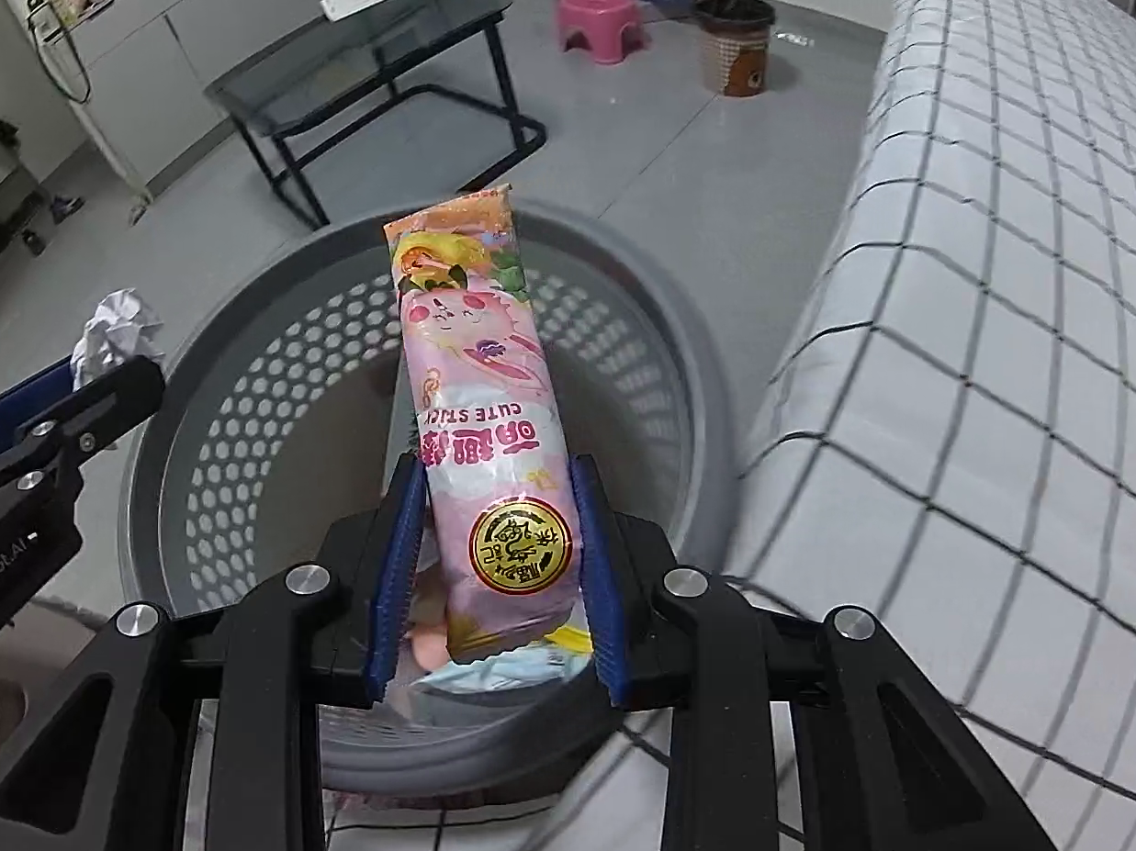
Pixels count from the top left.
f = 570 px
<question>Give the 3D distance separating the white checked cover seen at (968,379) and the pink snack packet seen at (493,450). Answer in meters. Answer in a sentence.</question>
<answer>The straight-line distance between the white checked cover seen at (968,379) and the pink snack packet seen at (493,450) is 0.155 m.</answer>
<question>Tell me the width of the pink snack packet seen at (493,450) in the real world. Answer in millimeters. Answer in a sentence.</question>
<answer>For the pink snack packet seen at (493,450), the width is 31 mm.</answer>
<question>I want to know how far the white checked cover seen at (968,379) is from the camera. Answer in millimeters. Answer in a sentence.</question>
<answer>Seen from the camera, the white checked cover seen at (968,379) lies at a depth of 135 mm.</answer>
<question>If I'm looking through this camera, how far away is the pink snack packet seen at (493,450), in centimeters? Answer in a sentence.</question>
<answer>From where the picture was taken, the pink snack packet seen at (493,450) is about 11.7 cm away.</answer>
